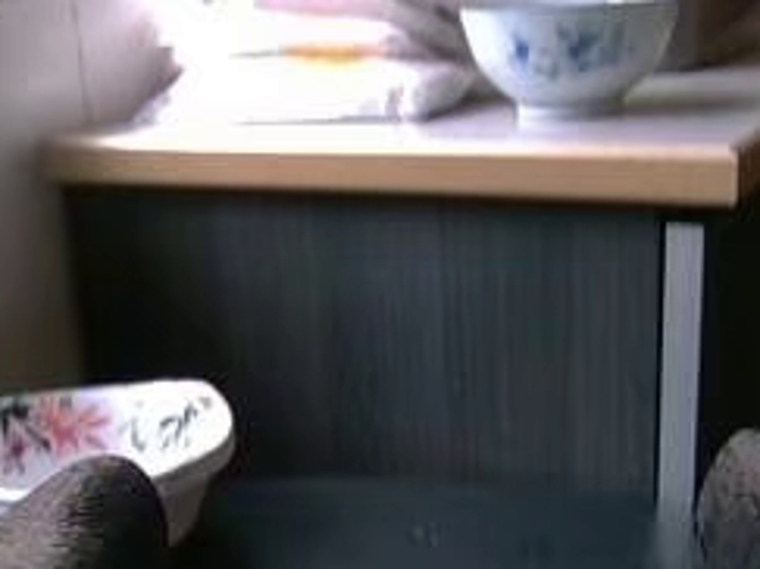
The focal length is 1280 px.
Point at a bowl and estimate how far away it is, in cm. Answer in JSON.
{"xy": [567, 54], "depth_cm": 65.1}
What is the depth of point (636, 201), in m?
0.586
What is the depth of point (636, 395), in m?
0.616
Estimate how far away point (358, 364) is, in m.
0.703
